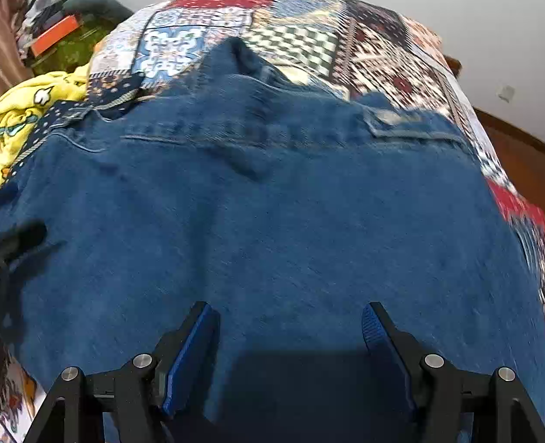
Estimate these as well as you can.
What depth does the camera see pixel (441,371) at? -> About 5.9cm.
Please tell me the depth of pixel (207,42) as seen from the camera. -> I'd say 40.4cm.
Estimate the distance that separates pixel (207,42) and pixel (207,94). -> Roughly 33.0cm.
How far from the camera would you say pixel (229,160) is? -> Pixel (229,160) sits about 16.5cm away.
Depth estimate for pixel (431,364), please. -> The camera is 6.2cm from pixel (431,364).
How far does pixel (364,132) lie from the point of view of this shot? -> That's 17.4cm.
